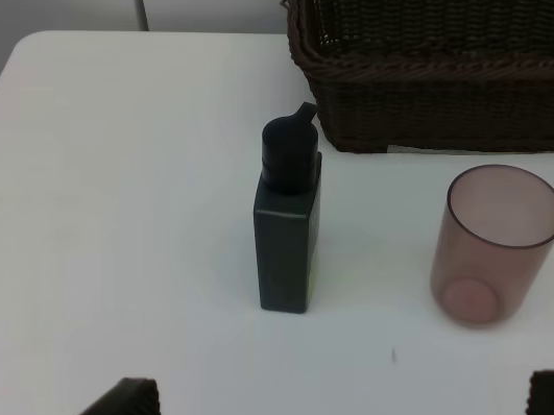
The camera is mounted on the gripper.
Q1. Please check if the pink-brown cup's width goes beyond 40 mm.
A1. yes

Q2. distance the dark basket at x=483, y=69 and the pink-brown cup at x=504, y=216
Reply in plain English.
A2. ~119 mm

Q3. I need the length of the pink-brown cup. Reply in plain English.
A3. My estimate is 108 mm.

